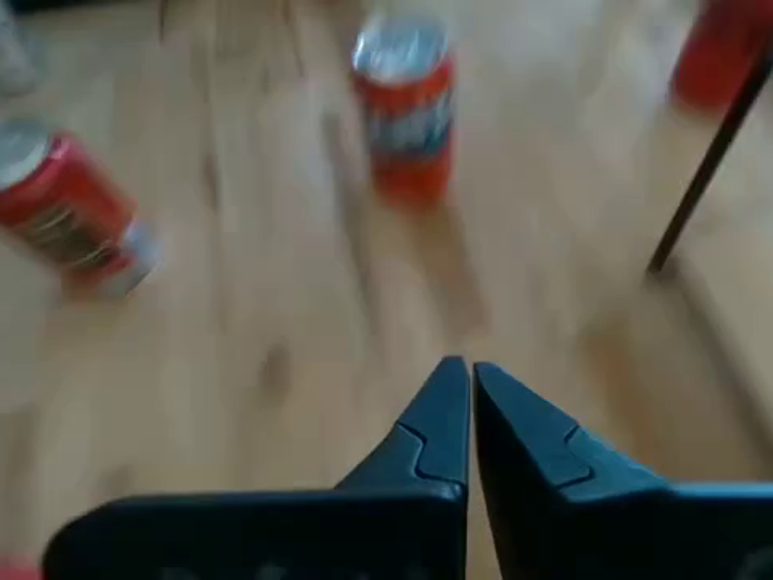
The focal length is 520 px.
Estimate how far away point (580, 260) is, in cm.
38.1
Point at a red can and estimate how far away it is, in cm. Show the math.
Location: (23, 171)
Opposite edges: (18, 237), (93, 162)
Apparent span = sqrt((93 - 18)**2 + (237 - 162)**2) = 106 px
Real span ~ 5.8 cm
Distance from the camera = focal length * real span / apparent span = 520 * 5.8 / 106 = 28.5 cm
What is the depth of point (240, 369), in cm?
34.8
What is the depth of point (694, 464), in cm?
31.6
